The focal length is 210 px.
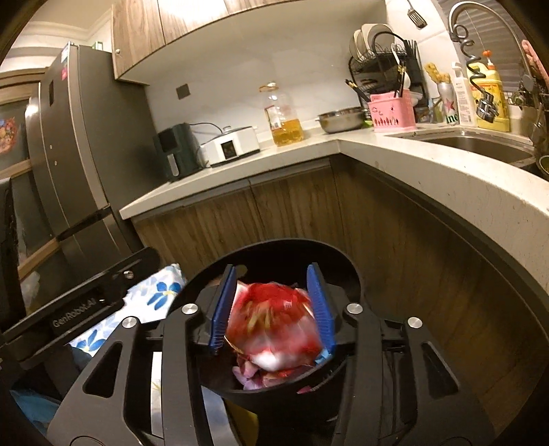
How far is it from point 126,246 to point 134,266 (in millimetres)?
899

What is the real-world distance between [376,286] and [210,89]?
1346 millimetres

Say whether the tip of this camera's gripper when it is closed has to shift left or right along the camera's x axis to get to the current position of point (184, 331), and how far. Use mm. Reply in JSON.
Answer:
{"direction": "left", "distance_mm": 37}

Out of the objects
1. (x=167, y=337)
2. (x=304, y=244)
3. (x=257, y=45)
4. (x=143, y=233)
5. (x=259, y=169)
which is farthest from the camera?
(x=257, y=45)

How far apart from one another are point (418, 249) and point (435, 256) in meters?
0.061

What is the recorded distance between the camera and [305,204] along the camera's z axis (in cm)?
75.3

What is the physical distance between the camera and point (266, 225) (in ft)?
2.607

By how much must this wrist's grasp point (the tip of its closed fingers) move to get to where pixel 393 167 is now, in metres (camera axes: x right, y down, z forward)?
(0.196, -0.118, 0.161)

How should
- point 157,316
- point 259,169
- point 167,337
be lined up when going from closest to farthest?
point 167,337
point 157,316
point 259,169

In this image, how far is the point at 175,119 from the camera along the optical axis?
1.144 metres

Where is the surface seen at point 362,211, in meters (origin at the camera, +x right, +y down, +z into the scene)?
(0.304, -0.025, 0.661)

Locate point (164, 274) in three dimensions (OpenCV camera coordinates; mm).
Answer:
(-272, 143, 466)

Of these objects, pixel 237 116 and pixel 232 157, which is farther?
pixel 237 116

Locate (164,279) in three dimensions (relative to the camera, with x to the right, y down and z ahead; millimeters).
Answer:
(-265, 149, 450)

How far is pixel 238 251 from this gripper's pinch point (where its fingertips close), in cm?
19.1

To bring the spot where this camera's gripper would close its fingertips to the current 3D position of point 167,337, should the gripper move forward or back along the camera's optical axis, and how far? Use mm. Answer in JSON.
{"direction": "back", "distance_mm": 64}

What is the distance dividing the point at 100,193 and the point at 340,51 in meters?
1.505

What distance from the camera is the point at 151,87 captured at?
104.9cm

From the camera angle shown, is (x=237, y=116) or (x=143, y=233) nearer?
(x=143, y=233)

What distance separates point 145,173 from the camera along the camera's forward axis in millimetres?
1026

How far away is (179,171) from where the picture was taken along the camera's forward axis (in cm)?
100.2

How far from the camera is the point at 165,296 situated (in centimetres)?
38.1

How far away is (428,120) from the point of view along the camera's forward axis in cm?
64.7

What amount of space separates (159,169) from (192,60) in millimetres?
753

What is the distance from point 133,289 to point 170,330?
51.5 centimetres

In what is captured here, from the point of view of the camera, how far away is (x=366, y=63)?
793 mm

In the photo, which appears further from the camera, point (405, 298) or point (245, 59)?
point (245, 59)
